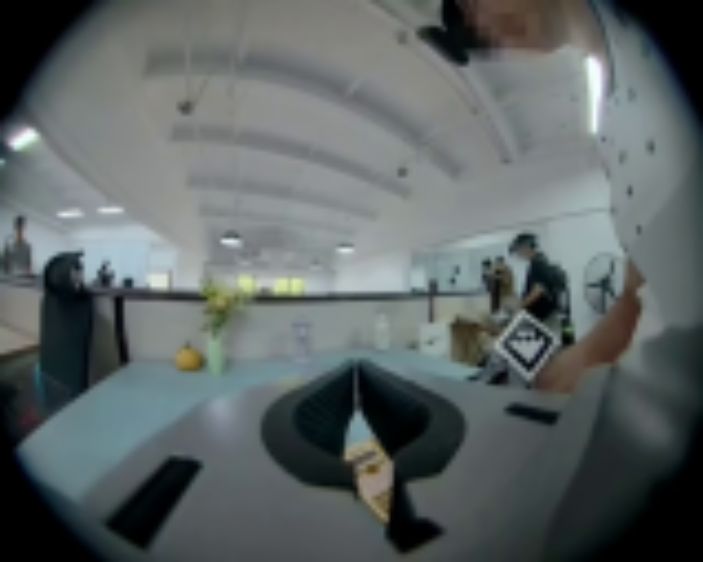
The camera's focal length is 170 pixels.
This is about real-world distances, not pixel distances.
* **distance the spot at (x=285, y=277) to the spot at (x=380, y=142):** 4.53 m
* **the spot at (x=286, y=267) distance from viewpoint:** 5.41 m
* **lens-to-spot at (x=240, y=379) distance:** 0.41 m
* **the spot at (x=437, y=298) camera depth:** 1.28 m
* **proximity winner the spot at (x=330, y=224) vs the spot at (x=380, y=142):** the spot at (x=380, y=142)
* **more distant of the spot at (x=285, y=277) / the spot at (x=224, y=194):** the spot at (x=285, y=277)
